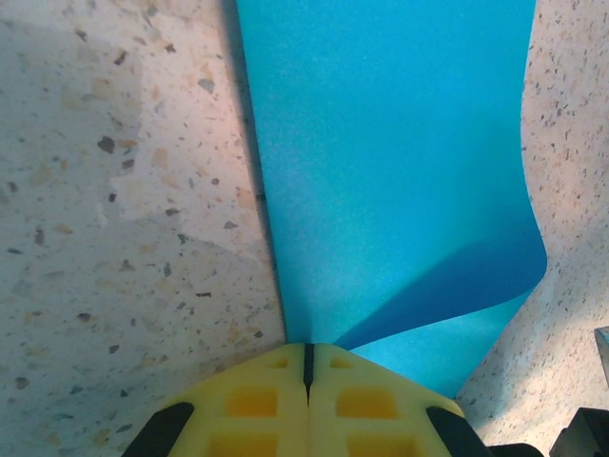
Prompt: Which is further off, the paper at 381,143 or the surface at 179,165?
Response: The paper at 381,143

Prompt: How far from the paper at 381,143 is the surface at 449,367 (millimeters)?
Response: 91 millimeters

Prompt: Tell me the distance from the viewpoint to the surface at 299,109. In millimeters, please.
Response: 76 millimeters

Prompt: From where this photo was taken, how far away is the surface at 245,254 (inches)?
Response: 3.1 inches

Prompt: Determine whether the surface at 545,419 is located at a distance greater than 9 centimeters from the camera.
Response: Yes

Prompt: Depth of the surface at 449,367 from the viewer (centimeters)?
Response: 13.5 centimeters

